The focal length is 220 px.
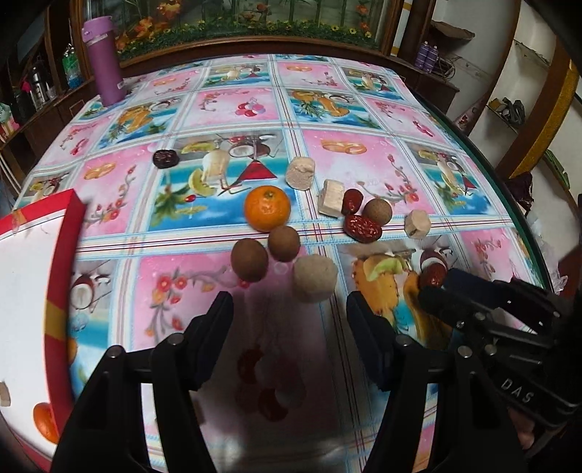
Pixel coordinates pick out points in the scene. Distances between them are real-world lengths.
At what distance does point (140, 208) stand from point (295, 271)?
14.5 centimetres

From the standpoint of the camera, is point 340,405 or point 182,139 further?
point 182,139

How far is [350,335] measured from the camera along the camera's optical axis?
0.13 m

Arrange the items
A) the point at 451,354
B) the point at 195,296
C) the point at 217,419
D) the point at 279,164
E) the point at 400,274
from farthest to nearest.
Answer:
the point at 279,164, the point at 400,274, the point at 195,296, the point at 217,419, the point at 451,354

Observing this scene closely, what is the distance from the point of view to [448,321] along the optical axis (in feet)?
0.33

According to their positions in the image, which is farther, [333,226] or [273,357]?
[333,226]

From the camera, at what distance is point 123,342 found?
0.344ft

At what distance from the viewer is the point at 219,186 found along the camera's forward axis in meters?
0.18

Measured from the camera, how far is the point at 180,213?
0.16 meters

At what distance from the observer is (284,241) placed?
13.7 centimetres

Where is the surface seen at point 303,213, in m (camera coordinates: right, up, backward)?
(0.011, 0.020, -0.172)

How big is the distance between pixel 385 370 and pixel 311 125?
0.26 metres

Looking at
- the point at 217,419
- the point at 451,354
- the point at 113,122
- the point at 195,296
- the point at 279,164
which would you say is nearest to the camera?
the point at 451,354

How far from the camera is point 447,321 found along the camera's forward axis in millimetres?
102

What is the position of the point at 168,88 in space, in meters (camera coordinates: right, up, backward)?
(-0.228, 0.287, -0.307)

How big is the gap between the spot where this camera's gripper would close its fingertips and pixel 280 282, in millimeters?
14

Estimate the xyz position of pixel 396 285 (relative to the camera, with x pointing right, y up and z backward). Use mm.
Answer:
(78, -33, -147)

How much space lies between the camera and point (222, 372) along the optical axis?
0.11 meters

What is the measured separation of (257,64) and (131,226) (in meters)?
0.42

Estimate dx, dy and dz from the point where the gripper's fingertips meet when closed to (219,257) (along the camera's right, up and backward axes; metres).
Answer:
(-0.047, 0.023, -0.015)

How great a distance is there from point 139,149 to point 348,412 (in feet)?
1.02

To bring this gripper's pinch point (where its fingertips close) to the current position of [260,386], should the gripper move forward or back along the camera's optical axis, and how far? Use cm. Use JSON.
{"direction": "back", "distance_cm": 2.5}

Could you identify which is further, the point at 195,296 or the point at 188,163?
the point at 188,163

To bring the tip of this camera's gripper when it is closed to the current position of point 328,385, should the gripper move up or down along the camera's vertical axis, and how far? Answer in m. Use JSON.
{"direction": "down", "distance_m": 0.049}

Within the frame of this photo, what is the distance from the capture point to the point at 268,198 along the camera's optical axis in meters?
0.14

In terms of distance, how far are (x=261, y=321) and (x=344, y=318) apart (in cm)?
5.2

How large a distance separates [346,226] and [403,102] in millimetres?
394
